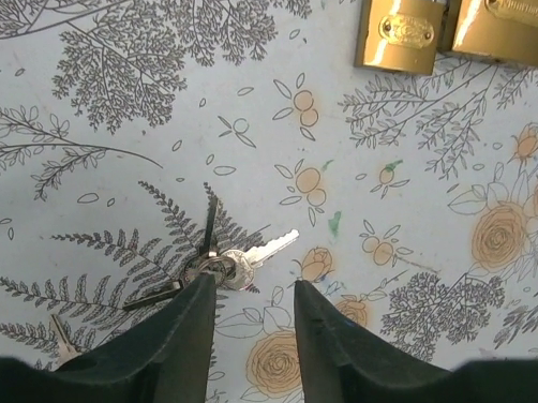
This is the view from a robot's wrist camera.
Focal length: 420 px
From the camera's viewpoint, would 'go right of the padlock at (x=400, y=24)' be a good hint for finding the silver key at (x=250, y=259)? No
From the camera's view, which side of the gripper, left or right, is the same side the padlock is on? Right
Viewed upside down, would the padlock look lower in the photo than the silver key at (x=250, y=259)? Yes
After mirroring the image left-to-right, which would appear higher, the silver key at (x=250, y=259) or the padlock? The padlock
